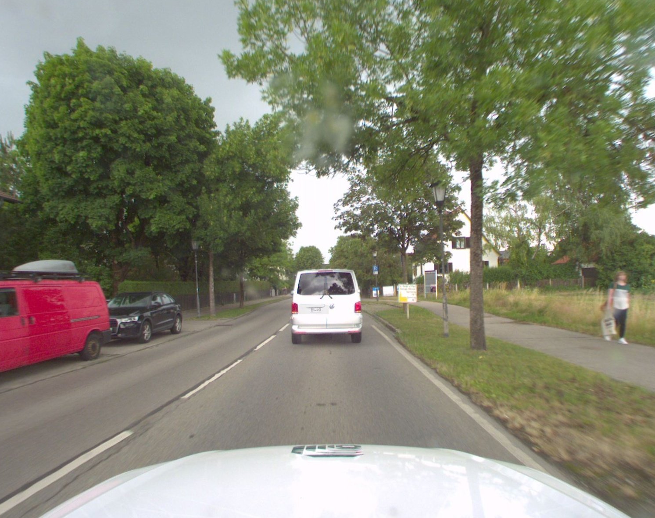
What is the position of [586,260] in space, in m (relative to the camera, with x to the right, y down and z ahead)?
(23.22, 0.23, 38.68)

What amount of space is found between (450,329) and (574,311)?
4.96m

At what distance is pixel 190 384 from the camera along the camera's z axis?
6649 millimetres

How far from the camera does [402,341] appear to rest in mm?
11044

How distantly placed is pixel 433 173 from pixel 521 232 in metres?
35.7

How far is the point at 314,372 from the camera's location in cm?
741

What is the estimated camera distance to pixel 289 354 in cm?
944

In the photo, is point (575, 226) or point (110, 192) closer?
point (110, 192)

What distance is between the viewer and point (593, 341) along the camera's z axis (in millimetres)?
10586

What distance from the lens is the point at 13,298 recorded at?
788 centimetres

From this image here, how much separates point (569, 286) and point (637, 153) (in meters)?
38.0

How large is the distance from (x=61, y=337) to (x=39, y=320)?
73 cm

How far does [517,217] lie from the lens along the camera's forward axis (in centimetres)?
3936

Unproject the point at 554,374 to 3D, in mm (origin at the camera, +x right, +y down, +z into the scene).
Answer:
(3612, 1829, 6766)

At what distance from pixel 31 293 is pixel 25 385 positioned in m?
1.78

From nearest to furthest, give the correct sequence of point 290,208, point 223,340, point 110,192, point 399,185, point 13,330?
point 13,330 < point 399,185 < point 223,340 < point 110,192 < point 290,208

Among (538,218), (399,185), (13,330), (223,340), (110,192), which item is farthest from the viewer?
(538,218)

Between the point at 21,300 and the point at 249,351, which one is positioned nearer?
the point at 21,300

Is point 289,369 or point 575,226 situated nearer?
point 289,369

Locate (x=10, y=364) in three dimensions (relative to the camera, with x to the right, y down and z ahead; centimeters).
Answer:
(-568, 186, 742)

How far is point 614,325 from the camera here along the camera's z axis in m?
10.3

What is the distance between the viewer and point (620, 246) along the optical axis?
37.8 m

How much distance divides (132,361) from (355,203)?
1486 centimetres
